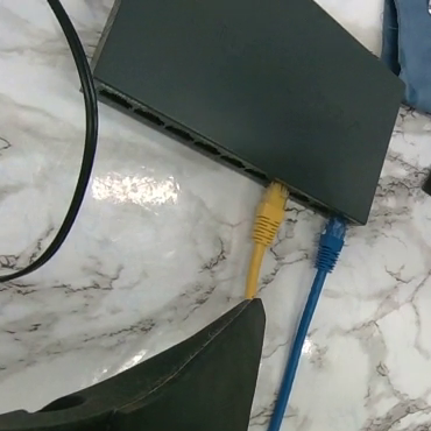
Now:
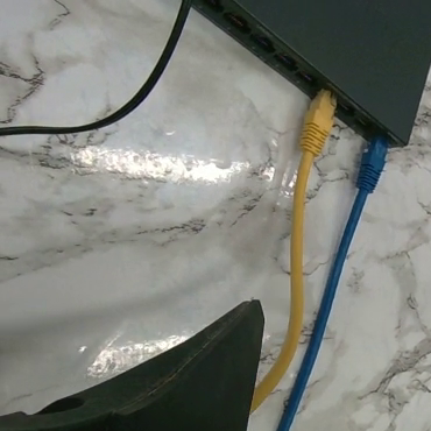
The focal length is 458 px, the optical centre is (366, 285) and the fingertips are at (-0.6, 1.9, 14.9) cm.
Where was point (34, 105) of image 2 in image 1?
out of view
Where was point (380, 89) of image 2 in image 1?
[333, 175]
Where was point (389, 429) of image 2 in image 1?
out of view
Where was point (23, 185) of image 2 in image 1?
out of view
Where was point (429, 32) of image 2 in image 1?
[386, 112]
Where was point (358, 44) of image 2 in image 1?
[307, 137]
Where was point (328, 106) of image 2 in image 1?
[279, 197]
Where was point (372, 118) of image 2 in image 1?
[325, 204]
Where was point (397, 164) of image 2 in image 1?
[361, 237]
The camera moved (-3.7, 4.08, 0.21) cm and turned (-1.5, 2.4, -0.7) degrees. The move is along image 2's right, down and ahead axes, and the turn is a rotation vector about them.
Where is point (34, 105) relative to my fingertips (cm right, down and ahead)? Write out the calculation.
In image 1: out of view, so can't triangulate
Depth by eye ≈ 16.8 cm
Right of the camera ≈ -12.4 cm
Down from the camera ≈ -6.7 cm
From the fingertips = (right, down, depth) - fingertips = (-12.4, -6.7, 16.8) - (-0.6, 1.9, 14.9) = (-11.8, -8.6, 1.9) cm
Between the fingers? no
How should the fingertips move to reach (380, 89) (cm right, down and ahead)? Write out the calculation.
In image 1: (333, 175)
Lens distortion: small
With the camera's turn undone = (333, 175) rotated by (1.5, -2.4, 0.7) degrees = (315, 161)
Parallax in y = 161 - 89 = 72 px
Pixels from centre = 161 - 285 = -124 px
Depth = (focal length × move down - pixels from centre × move ahead) / parallax = (458 × 4.08 - (-124) × 0.21) / 72 = (1868.64 - (-26.04)) / 72 = 1894.68 / 72 = 26.3 cm
Right of the camera = (x - centre x) × depth / focal length = (380 - 366) × 26.3 / 458 = 0.8 cm
Down from the camera = (y - centre y) × depth / focal length = (89 - 285) × 26.3 / 458 = -11.3 cm
From the fingertips = (right, down, depth) - fingertips = (0.8, -11.3, 26.3) - (-0.6, 1.9, 14.9) = (1.4, -13.2, 11.4) cm
Between the fingers? no
